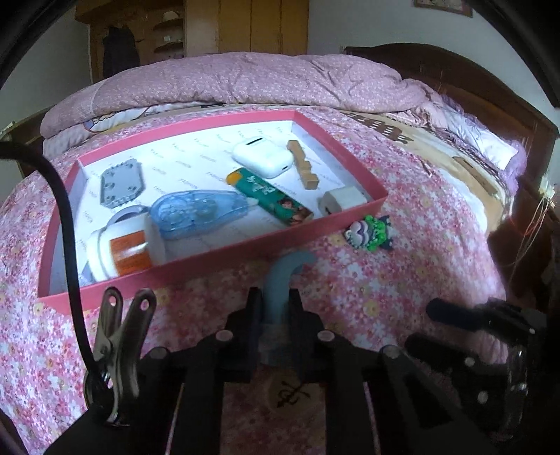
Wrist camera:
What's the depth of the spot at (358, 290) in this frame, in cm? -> 14.3 centimetres
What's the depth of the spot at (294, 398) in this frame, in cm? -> 9.0 centimetres
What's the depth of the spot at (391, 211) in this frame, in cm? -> 19.7 centimetres
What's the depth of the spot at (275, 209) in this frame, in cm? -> 16.4 centimetres
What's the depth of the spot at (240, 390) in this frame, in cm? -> 9.8 centimetres
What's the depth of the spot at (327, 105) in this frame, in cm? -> 59.2 centimetres
